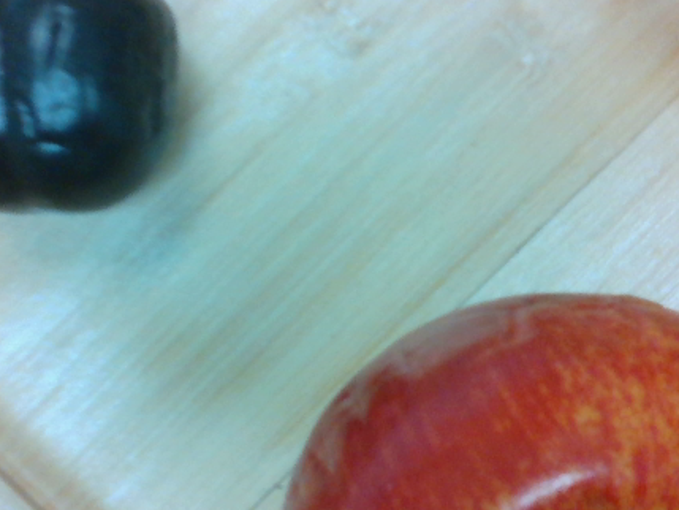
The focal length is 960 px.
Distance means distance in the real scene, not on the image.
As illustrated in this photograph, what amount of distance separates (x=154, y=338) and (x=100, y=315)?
1.4cm

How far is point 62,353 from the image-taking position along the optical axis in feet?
0.772

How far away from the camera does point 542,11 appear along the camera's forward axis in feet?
0.804

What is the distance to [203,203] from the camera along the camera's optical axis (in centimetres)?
23.9

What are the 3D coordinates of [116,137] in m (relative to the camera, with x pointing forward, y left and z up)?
(0.201, 0.047, 0.025)

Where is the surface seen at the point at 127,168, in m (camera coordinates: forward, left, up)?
(0.207, 0.046, 0.019)

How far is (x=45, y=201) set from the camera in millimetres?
207

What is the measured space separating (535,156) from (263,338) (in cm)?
8.3

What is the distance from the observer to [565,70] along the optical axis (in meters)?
0.246

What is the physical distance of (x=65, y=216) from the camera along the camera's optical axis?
238mm

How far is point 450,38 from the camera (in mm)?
244

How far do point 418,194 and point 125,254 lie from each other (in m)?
0.075

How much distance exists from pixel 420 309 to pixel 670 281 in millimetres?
63

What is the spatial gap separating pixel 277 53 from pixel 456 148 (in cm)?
5.1

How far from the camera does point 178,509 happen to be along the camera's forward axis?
9.24 inches

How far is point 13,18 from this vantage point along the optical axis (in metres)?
0.194

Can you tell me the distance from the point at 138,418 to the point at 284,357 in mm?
39

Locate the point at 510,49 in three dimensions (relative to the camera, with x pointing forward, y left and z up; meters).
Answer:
(0.245, -0.043, 0.052)
